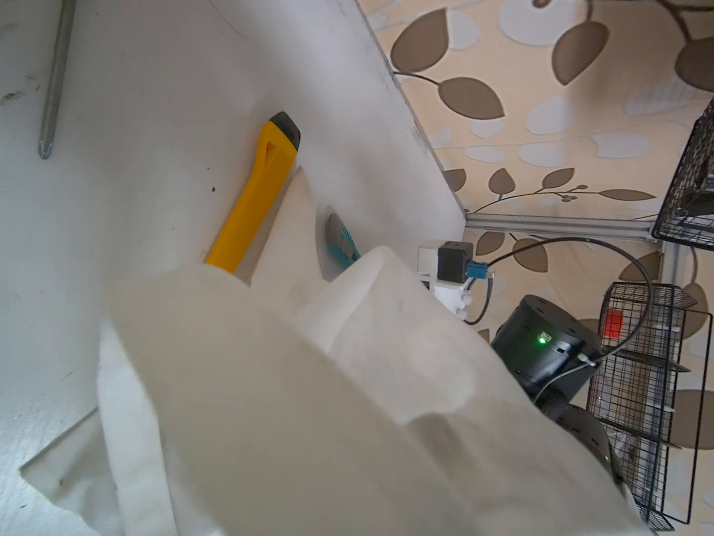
Looking at this photo, what's the depth of the surface at 551,271, in inches? Reply in plain English.
Depth: 30.0 in.

Give me the range from the camera to the surface at 118,65. Measure in inches. Reply in plain English.
I'd say 6.8 in.

As seen in the photo, which lies farther from the camera: the surface at 680,214 or the surface at 42,289? Reply in plain English.
Probably the surface at 680,214.

So how far away from us is the surface at 16,54 in this picture, in inches? Reply in plain English.
It's about 5.5 in away.

the camera and the surface at 259,92 more than 20 in apart? (yes/no)
No

distance the surface at 42,289 and the surface at 680,214
Measure in inches. Reply in plain English.
I'd say 21.5 in.

What's the depth of the surface at 542,353 in this frame, in inches? Reply in plain English.
11.3 in from the camera.

Give an estimate of the distance between the surface at 542,353 and the surface at 259,92. Measure in inches. Reply in plain English.
Estimated: 13.3 in.

